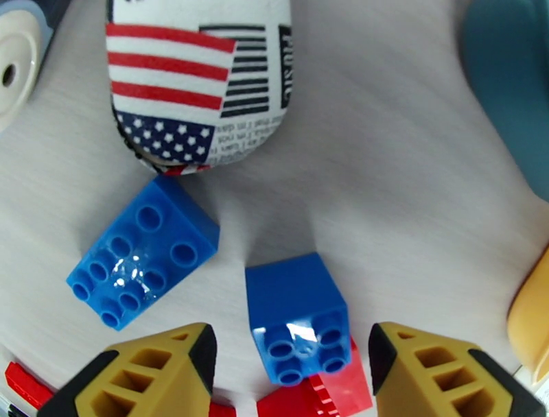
If the arm picks up the larger blue lego located at (144, 250) and sets it down on the small blue lego located at (297, 309), is its sideways motion in the image leftward?
=> no
Working leftmost-first in the camera view, which should be grasped before the other, the larger blue lego located at (144, 250) or the small blue lego located at (297, 309)?
=> the larger blue lego
